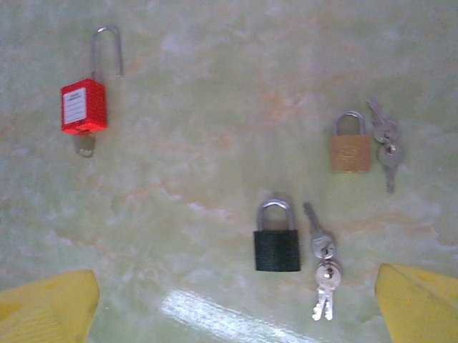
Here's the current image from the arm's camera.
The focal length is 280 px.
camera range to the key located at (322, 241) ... 0.19 m.
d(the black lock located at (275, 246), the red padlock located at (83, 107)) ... 0.21 m.
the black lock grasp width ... 0.03 m.
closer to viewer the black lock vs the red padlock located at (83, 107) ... The black lock.
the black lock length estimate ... 0.05 m.
